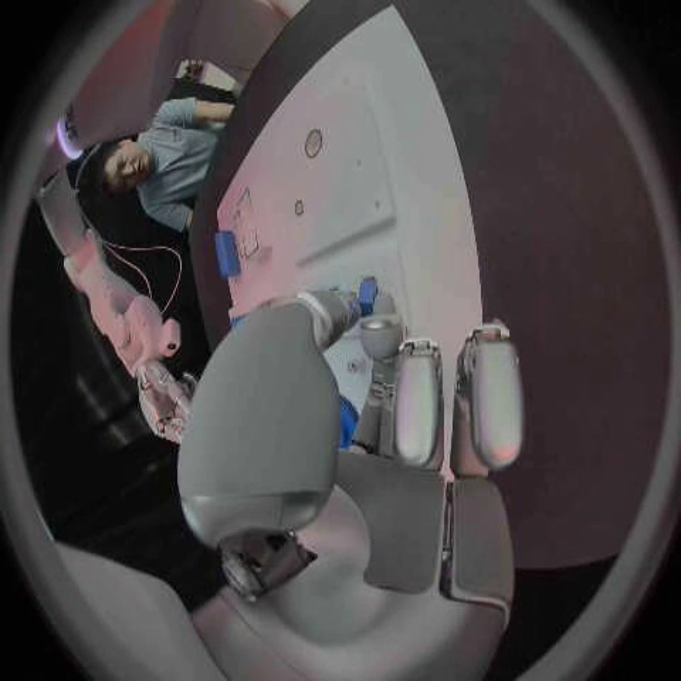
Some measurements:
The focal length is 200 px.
How far off is the surface at (430,166) from whoever took this picture? I need it in centimeters. Round it. -> Approximately 10 cm.
Between the surface at (236,270) and the surface at (362,213), which is nearer the lens? -> The surface at (362,213).
Which is the more distant of the surface at (302,251) and the surface at (359,283)? -> The surface at (302,251).
does the surface at (422,319) sit closer to the lens than the surface at (210,298) does
Write 1 for yes and 0 for no. -> 1
Between the surface at (359,283) and the surface at (236,270), how far is it? I need it in centimeters. Round it. -> Approximately 22 cm.
How far would I have to move to get from the surface at (362,213) to the surface at (430,166) in a straight line? I need it in centimeters. Round it. -> Approximately 6 cm.
